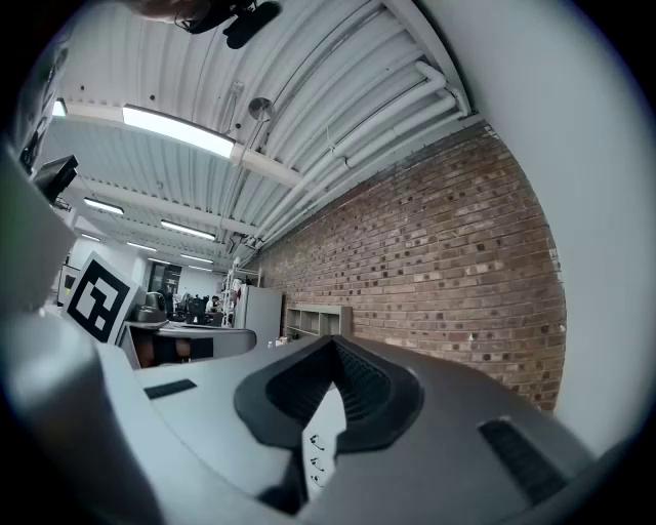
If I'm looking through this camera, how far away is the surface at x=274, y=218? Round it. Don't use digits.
Two hundred nine centimetres
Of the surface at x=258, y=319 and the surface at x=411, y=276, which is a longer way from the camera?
The surface at x=258, y=319
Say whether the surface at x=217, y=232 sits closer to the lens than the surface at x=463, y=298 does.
No
